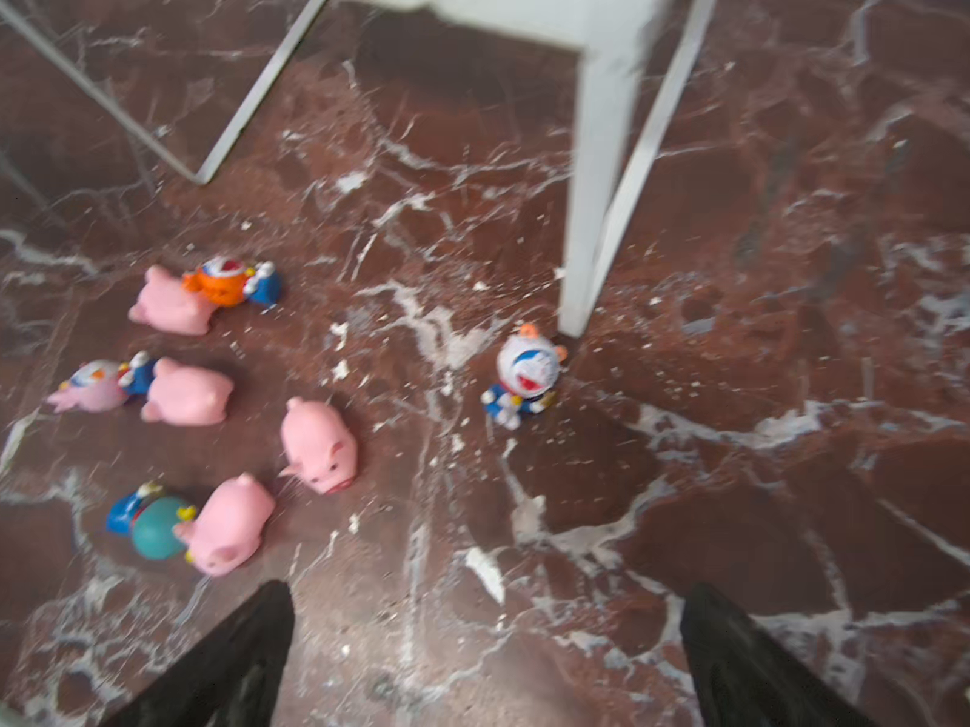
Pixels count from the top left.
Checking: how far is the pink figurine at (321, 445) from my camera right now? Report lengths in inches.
The camera sees the pink figurine at (321, 445) at a depth of 8.2 in.

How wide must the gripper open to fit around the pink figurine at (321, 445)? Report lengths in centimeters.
The breadth of the pink figurine at (321, 445) is about 3.7 cm.

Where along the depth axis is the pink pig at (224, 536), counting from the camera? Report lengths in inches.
The pink pig at (224, 536) sits 8.2 in from the camera.

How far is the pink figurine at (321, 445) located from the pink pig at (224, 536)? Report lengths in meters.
A string stretched from the pink figurine at (321, 445) to the pink pig at (224, 536) would measure 0.065 m.

